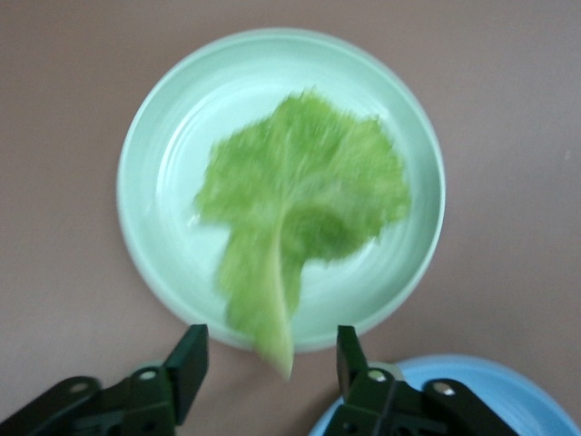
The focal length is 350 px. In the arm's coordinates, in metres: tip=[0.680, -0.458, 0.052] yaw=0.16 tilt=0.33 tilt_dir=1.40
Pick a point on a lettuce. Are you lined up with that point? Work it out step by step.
Lettuce: at (305, 185)
Going straight down, the gripper lands at: (269, 348)
Offset right in the image ≈ 0.023 m
Offset up in the image ≈ 0.094 m
Image right, in the arm's axes = (cos(yaw), sin(yaw)) = (cos(0.16), sin(0.16)) = (0.987, 0.159)
Image up, in the arm's axes = (-sin(yaw), cos(yaw)) = (-0.159, 0.987)
Move = offset right × image right + offset up × image up = 0.023 × (0.987, 0.159) + 0.094 × (-0.159, 0.987) = (0.008, 0.096) m
New position = tip + move = (0.680, -0.458) + (0.008, 0.096) = (0.688, -0.362) m
Distance to move = √(0.008² + 0.096²) = 0.096 m
Lined up (within 0.02 m)? 0.096 ≥ 0.02, so no
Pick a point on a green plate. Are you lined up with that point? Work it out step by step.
Green plate: at (232, 82)
Going straight down, the gripper lands at: (269, 348)
Offset right in the image ≈ -0.024 m
Offset up in the image ≈ 0.166 m
Image right, in the arm's axes = (cos(yaw), sin(yaw)) = (cos(0.16), sin(0.16)) = (0.987, 0.159)
Image up, in the arm's axes = (-sin(yaw), cos(yaw)) = (-0.159, 0.987)
Move = offset right × image right + offset up × image up = -0.024 × (0.987, 0.159) + 0.166 × (-0.159, 0.987) = (-0.050, 0.160) m
New position = tip + move = (0.680, -0.458) + (-0.050, 0.160) = (0.630, -0.298) m
Distance to move = √((-0.050)² + 0.160²) = 0.168 m
Lined up (within 0.02 m)? 0.168 ≥ 0.02, so no
